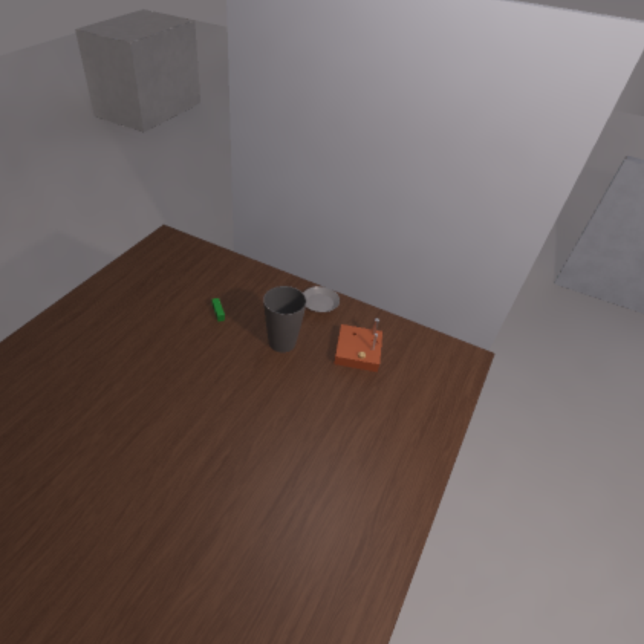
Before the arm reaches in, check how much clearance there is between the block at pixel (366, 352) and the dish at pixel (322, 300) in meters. 0.06 meters
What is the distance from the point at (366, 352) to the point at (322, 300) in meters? 0.20 meters
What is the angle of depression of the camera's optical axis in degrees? 43°
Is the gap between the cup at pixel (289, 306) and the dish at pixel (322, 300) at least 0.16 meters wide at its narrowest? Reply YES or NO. NO
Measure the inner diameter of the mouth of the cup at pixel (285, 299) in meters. 0.08 meters
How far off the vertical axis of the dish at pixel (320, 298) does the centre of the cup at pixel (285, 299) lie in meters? 0.16 meters
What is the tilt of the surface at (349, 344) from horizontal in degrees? 0°
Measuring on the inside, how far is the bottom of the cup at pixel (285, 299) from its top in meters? 0.12 meters
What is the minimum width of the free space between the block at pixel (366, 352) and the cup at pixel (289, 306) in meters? 0.08 meters
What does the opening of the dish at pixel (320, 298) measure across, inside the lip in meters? 0.09 meters
